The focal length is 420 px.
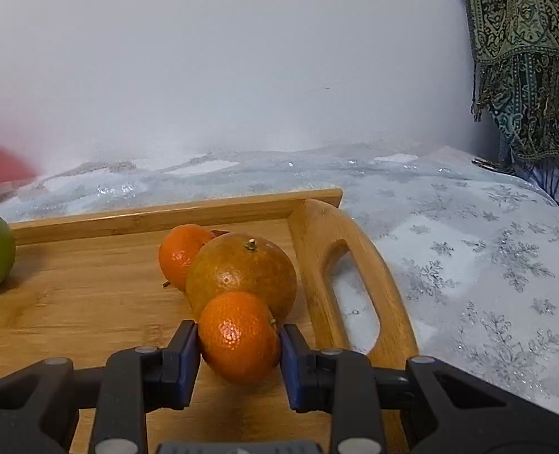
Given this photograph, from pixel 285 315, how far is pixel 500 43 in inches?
19.85

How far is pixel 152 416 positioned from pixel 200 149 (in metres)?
0.481

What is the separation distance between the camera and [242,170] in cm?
47.1

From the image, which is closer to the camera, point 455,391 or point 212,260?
point 455,391

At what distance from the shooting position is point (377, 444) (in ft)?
0.196

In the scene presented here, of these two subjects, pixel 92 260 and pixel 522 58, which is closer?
pixel 92 260

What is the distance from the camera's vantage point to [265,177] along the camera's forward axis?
424mm

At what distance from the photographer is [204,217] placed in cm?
30.7

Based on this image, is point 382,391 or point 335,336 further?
point 335,336

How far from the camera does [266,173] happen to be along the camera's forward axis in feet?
1.429

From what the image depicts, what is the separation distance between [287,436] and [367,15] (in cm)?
55.3

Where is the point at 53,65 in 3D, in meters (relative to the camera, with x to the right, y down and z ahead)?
(-0.323, -0.238, 0.507)

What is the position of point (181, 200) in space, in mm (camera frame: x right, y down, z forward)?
(-94, -26, 390)

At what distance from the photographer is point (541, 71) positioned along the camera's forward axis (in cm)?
41.7

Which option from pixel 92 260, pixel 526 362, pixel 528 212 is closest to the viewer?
pixel 526 362

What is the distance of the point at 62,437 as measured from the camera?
6.7cm

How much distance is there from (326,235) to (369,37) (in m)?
0.417

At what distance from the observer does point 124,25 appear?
1.638 ft

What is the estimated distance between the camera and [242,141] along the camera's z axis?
59.9 cm

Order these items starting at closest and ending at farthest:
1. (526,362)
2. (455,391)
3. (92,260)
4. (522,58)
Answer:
(455,391), (526,362), (92,260), (522,58)

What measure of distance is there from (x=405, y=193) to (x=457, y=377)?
1.025 ft

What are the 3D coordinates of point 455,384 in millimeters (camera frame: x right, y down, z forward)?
(40, 35, 82)

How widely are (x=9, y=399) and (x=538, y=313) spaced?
10.28 inches
